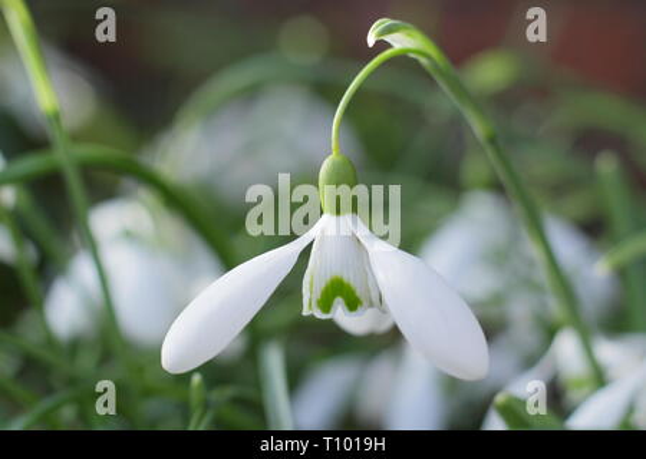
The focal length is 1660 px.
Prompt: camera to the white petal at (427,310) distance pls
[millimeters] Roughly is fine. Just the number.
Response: 207

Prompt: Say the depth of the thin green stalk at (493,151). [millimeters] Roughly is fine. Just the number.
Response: 250

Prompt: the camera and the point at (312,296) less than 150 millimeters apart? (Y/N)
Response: N

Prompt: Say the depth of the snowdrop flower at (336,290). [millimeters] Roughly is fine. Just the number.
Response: 223

